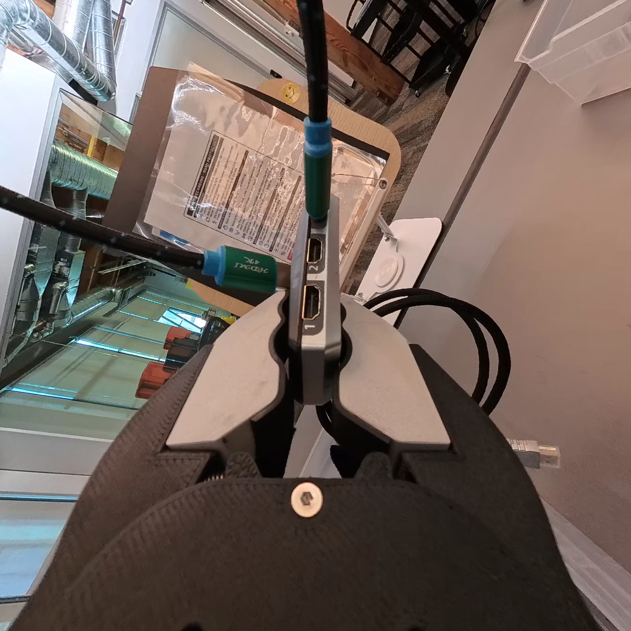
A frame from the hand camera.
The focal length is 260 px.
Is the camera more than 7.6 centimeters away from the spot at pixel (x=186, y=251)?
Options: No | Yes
Yes
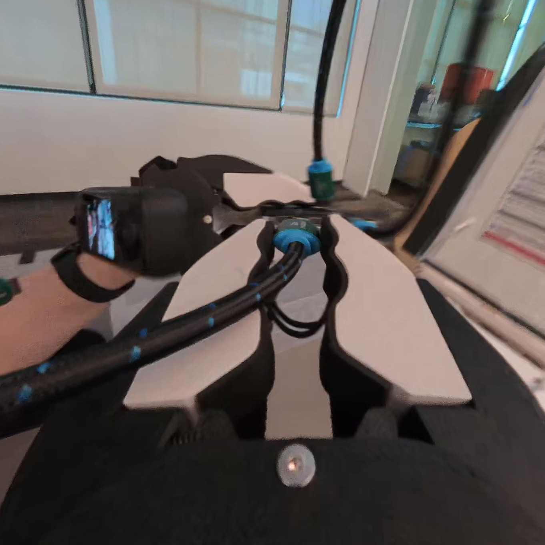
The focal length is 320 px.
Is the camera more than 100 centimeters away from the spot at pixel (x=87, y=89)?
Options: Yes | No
Yes
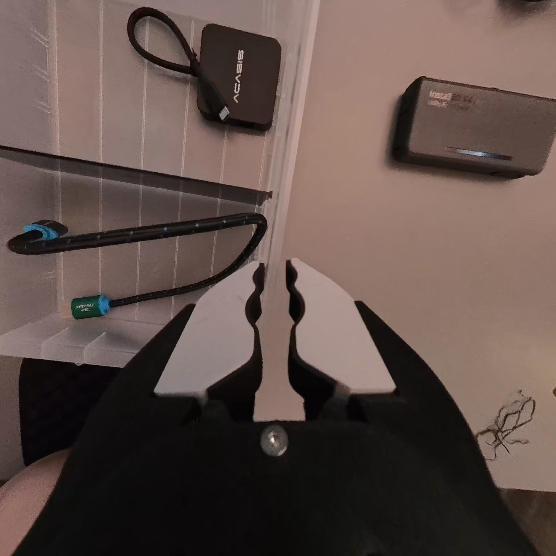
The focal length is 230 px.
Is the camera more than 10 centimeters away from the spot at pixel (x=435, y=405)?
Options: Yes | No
No
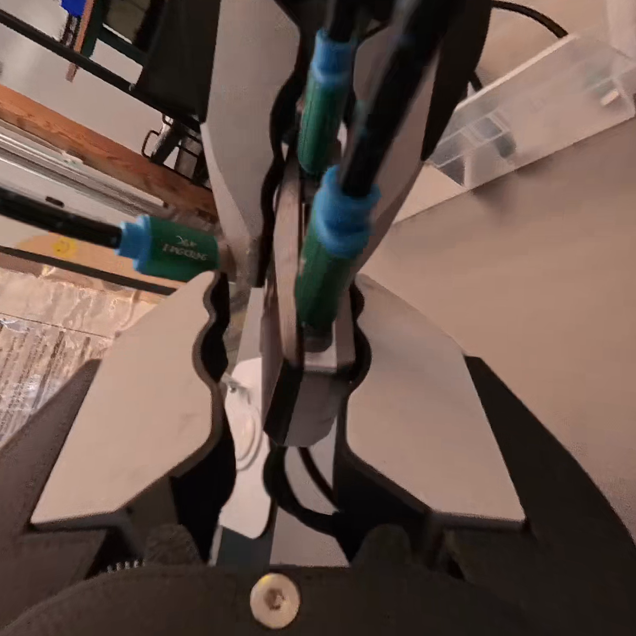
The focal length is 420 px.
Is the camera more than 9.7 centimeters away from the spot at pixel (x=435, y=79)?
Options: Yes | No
Yes
